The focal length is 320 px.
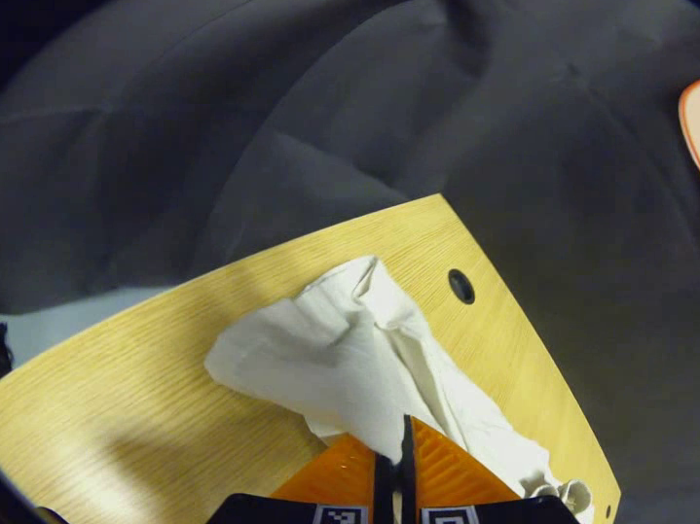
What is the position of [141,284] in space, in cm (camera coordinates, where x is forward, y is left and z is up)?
(64.3, 51.8, -4.7)

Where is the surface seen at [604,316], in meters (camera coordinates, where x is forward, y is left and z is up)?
(0.377, -0.412, -0.093)

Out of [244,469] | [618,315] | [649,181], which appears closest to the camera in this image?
[244,469]

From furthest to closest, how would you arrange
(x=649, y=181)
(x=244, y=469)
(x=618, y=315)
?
(x=618, y=315), (x=649, y=181), (x=244, y=469)

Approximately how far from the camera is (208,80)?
300 mm

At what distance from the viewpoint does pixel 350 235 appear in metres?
0.34

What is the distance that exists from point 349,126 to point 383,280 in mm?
284

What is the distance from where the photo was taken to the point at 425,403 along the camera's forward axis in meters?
0.24

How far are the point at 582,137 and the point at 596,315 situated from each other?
0.33 metres

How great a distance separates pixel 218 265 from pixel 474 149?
1.857 feet

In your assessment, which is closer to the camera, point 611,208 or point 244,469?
point 244,469

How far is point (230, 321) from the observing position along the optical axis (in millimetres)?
212

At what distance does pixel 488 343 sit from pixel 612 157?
352 millimetres

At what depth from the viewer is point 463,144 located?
0.43 meters

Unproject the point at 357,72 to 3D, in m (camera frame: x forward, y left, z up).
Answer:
(0.348, 0.002, 0.291)

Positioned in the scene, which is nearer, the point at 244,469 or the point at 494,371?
the point at 244,469

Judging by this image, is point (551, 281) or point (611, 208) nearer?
point (611, 208)

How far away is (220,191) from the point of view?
48.8 centimetres

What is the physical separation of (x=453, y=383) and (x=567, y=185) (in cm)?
34.9

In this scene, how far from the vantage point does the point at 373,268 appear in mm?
287

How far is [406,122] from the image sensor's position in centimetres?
41.7

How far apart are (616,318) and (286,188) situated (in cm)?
60.6

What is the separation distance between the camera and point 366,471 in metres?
0.08
